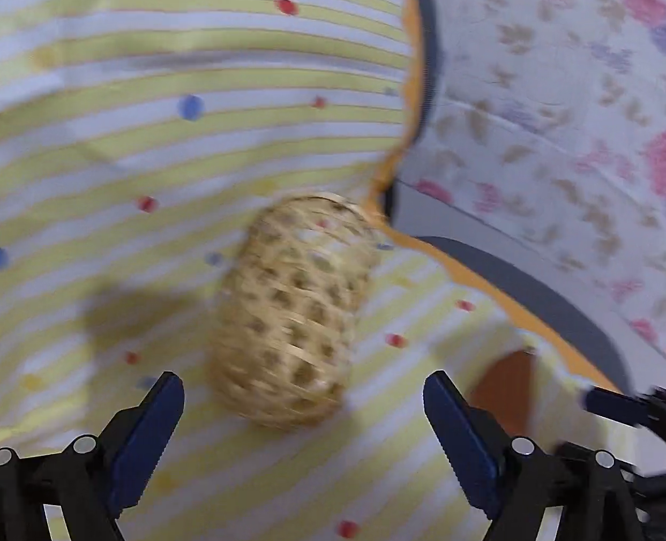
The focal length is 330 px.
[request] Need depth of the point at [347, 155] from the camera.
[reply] That's 26.8 cm.
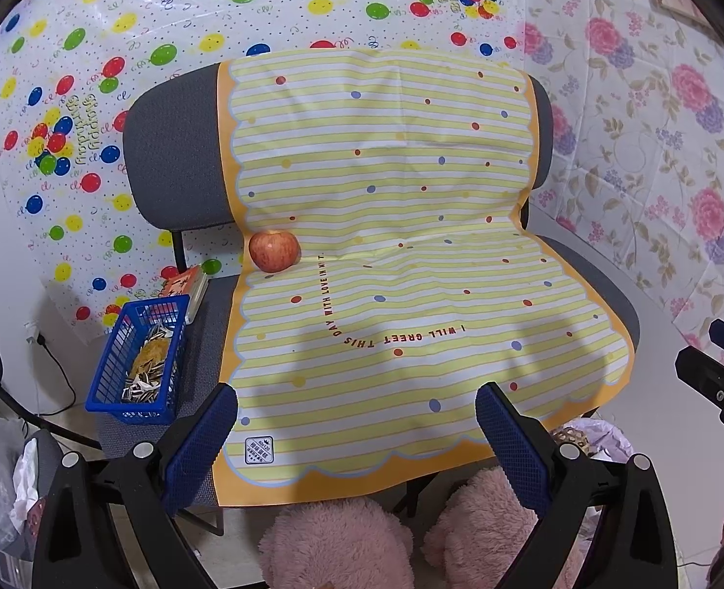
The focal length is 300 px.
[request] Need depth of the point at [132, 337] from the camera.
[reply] That's 31.4 cm.
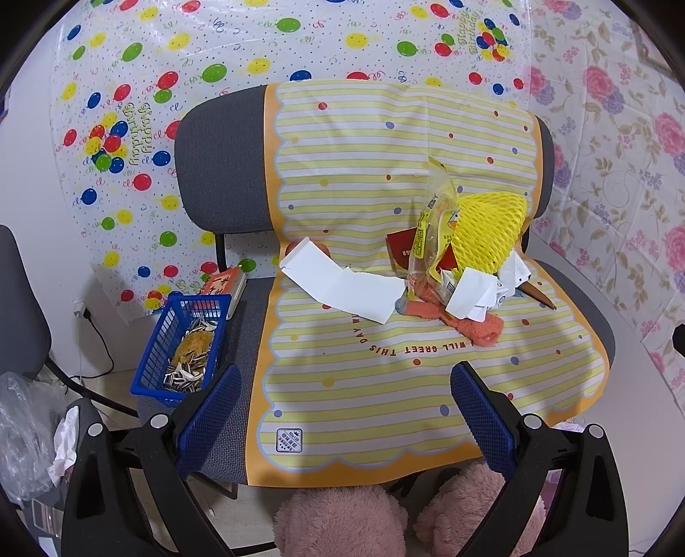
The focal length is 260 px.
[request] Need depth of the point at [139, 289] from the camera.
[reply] That's 60.0 cm.
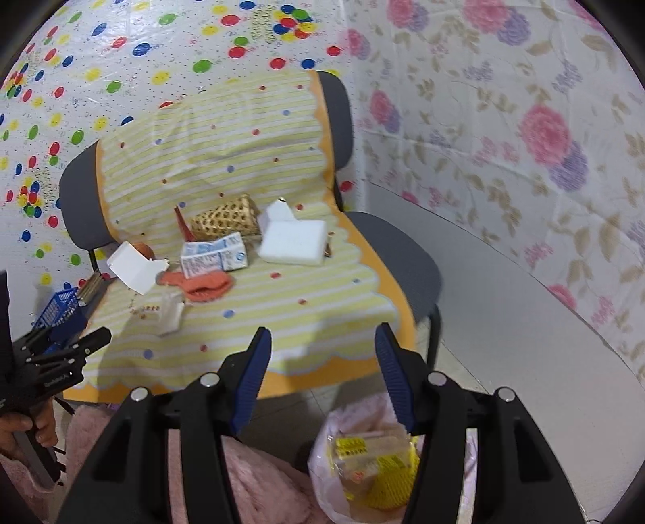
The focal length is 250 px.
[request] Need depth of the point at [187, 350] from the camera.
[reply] That's 27.1 cm.
